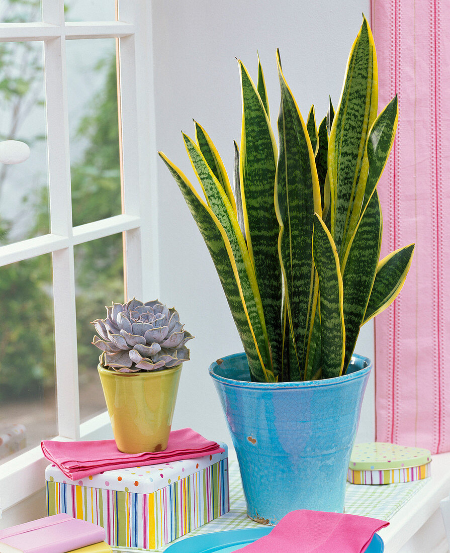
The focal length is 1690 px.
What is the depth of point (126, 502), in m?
2.036
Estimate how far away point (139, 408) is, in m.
2.082
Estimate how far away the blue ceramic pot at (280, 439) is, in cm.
205.4
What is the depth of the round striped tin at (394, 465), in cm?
223.1
